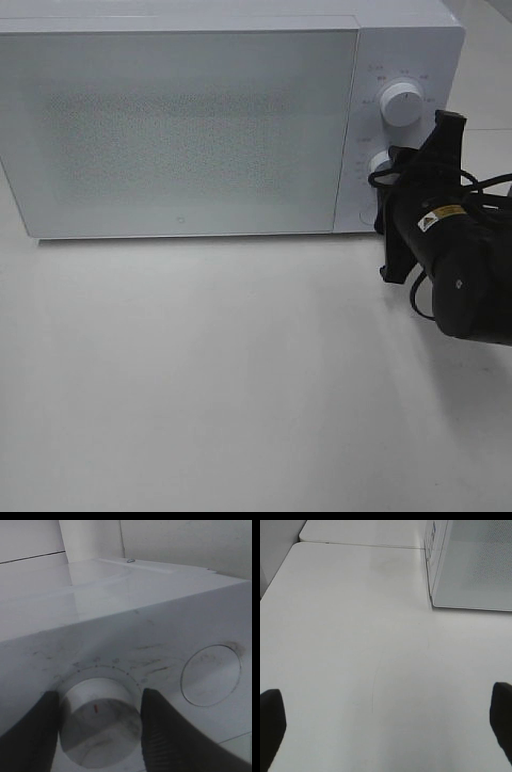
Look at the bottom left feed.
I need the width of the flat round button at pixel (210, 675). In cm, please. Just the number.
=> 3.6
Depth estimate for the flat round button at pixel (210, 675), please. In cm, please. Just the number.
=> 14.7
